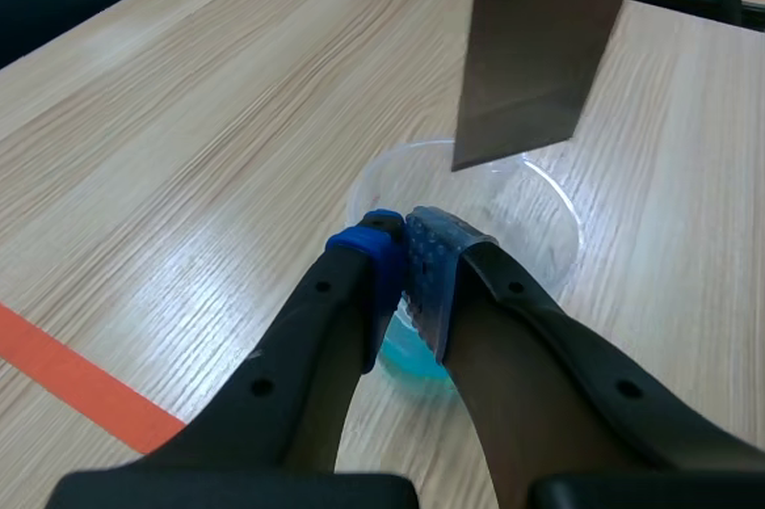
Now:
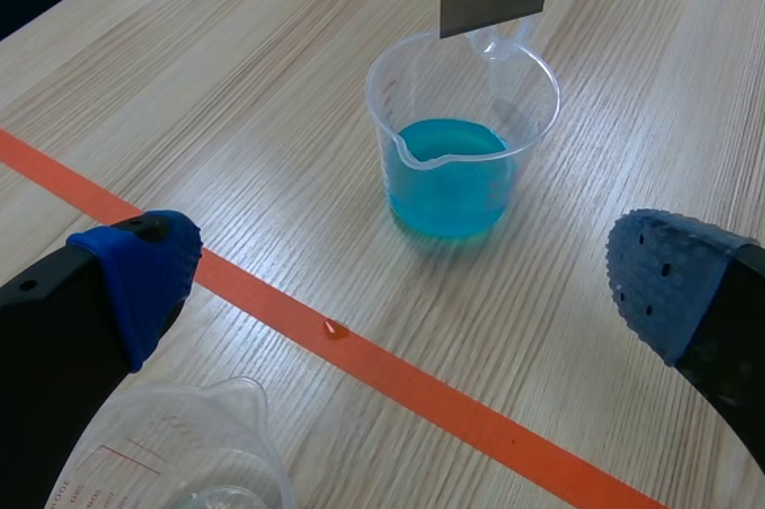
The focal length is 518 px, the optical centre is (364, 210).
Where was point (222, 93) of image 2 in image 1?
[173, 191]
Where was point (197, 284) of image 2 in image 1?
[131, 448]
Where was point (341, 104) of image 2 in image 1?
[312, 206]
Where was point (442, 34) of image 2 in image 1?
[455, 166]
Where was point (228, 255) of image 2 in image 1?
[173, 406]
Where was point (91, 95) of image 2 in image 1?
[14, 190]
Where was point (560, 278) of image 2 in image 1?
hidden
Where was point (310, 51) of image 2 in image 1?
[276, 142]
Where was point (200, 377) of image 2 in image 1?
out of view
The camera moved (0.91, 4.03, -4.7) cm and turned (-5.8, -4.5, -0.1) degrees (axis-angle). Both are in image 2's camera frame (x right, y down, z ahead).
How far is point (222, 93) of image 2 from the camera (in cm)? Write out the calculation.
Match in image 1: (173, 191)
Lens distortion: small
With the camera's turn undone = (173, 191) rotated by (5.8, 4.5, 0.1) degrees = (217, 139)
Shift in y = 139 - 93 = 46 px
Pixels from centre = 139 - 210 = -71 px
Depth = (focal length * move down - pixels from centre * move ahead) / shift = (518 * 4.03 - (-71) * (-4.7)) / 46 = (2087.54 - 333.7) / 46 = 1753.84 / 46 = 38.1 cm
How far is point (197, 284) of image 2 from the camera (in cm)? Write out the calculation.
Match in image 1: (131, 448)
Lens distortion: small
With the camera's turn undone = (131, 448) rotated by (5.8, 4.5, 0.1) degrees = (186, 381)
Shift in y = 381 - 284 = 97 px
Pixels from centre = 381 - 210 = 171 px
Depth = (focal length * move down - pixels from centre * move ahead) / shift = (518 * 4.03 - 171 * (-4.7)) / 97 = (2087.54 - (-803.7)) / 97 = 2891.24 / 97 = 29.8 cm
